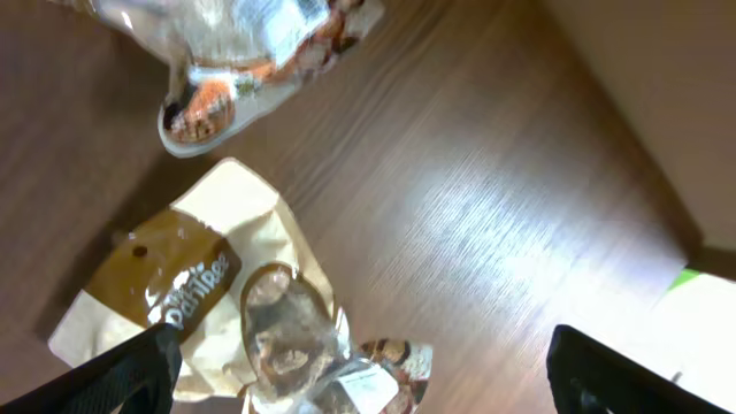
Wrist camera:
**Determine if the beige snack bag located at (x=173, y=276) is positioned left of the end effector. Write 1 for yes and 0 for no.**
1

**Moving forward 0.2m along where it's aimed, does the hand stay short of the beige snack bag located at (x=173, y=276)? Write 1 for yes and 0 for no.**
0

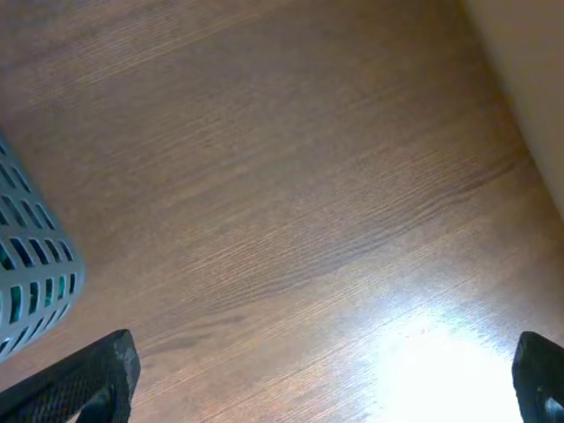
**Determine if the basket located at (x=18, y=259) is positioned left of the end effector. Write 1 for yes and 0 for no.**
1

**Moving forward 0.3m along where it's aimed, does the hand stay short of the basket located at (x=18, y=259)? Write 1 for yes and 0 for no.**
0

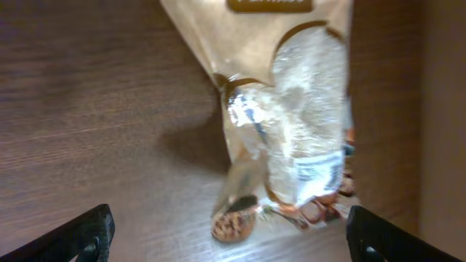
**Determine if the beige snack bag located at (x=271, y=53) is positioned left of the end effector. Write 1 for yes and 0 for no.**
0

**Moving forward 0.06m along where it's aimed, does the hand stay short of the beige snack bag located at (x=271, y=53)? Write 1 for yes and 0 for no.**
1

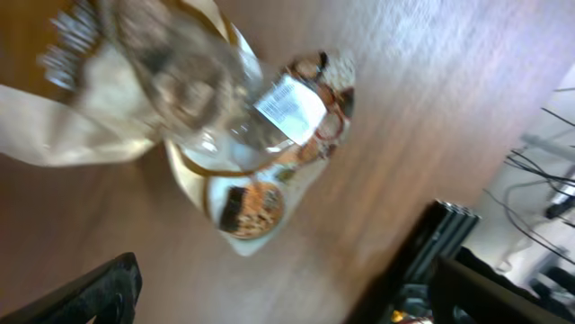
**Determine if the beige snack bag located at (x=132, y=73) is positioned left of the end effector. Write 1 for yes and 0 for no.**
1

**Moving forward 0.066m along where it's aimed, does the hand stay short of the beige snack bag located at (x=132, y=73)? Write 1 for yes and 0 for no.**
1

